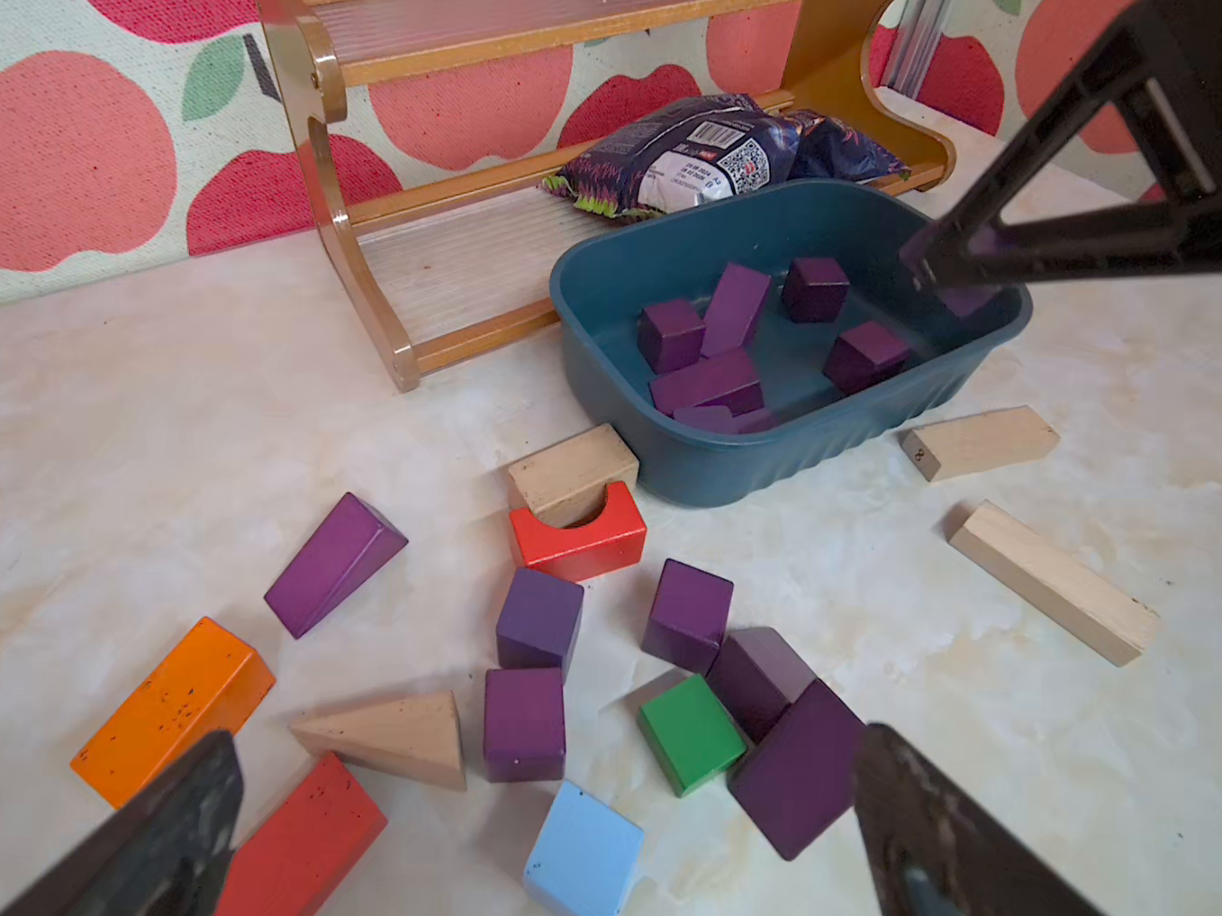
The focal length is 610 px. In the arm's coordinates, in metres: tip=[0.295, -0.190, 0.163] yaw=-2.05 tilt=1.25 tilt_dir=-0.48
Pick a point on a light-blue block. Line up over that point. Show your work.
Light-blue block: at (589, 841)
Spot straight below the gripper: (539, 899)
Offset right in the image ≈ 0.017 m
Offset up in the image ≈ 0.013 m
Image right, in the arm's axes = (cos(yaw), sin(yaw)) = (cos(-2.05), sin(-2.05)) = (-0.461, -0.887)
Image up, in the arm's axes = (-sin(yaw), cos(yaw)) = (0.887, -0.461)
Move = offset right × image right + offset up × image up = 0.017 × (-0.461, -0.887) + 0.013 × (0.887, -0.461) = (0.004, -0.021) m
Goal = tip + move = (0.295, -0.190) + (0.004, -0.021) = (0.299, -0.211) m
Distance to move = √(0.004² + (-0.021)²) = 0.021 m
Lined up before moving (within 0.02 m)? 0.021 ≥ 0.02, so no
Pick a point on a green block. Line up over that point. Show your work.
Green block: at (685, 721)
Spot straight below the gripper: (539, 899)
Offset right in the image ≈ 0.056 m
Offset up in the image ≈ 0.053 m
Image right, in the arm's axes = (cos(yaw), sin(yaw)) = (cos(-2.05), sin(-2.05)) = (-0.461, -0.887)
Image up, in the arm's axes = (-sin(yaw), cos(yaw)) = (0.887, -0.461)
Move = offset right × image right + offset up × image up = 0.056 × (-0.461, -0.887) + 0.053 × (0.887, -0.461) = (0.021, -0.074) m
Goal = tip + move = (0.295, -0.190) + (0.021, -0.074) = (0.316, -0.264) m
Distance to move = √(0.021² + (-0.074)²) = 0.077 m
Lined up before moving (within 0.02 m)? 0.077 ≥ 0.02, so no
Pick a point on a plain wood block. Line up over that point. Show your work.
Plain wood block: at (1027, 564)
Spot straight below the gripper: (539, 899)
Offset right in the image ≈ 0.222 m
Offset up in the image ≈ 0.117 m
Image right, in the arm's axes = (cos(yaw), sin(yaw)) = (cos(-2.05), sin(-2.05)) = (-0.461, -0.887)
Image up, in the arm's axes = (-sin(yaw), cos(yaw)) = (0.887, -0.461)
Move = offset right × image right + offset up × image up = 0.222 × (-0.461, -0.887) + 0.117 × (0.887, -0.461) = (0.001, -0.251) m
Goal = tip + move = (0.295, -0.190) + (0.001, -0.251) = (0.296, -0.441) m
Distance to move = √(0.001² + (-0.251)²) = 0.251 m
Lined up before moving (within 0.02 m)? 0.251 ≥ 0.02, so no
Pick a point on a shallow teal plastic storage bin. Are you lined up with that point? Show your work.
Shallow teal plastic storage bin: at (661, 259)
Spot straight below the gripper: (539, 899)
Offset right in the image ≈ 0.075 m
Offset up in the image ≈ 0.294 m
Image right, in the arm's axes = (cos(yaw), sin(yaw)) = (cos(-2.05), sin(-2.05)) = (-0.461, -0.887)
Image up, in the arm's axes = (-sin(yaw), cos(yaw)) = (0.887, -0.461)
Move = offset right × image right + offset up × image up = 0.075 × (-0.461, -0.887) + 0.294 × (0.887, -0.461) = (0.226, -0.202) m
Goal = tip + move = (0.295, -0.190) + (0.226, -0.202) = (0.521, -0.392) m
Distance to move = √(0.226² + (-0.202)²) = 0.303 m
Lined up (within 0.02 m)? 0.303 ≥ 0.02, so no
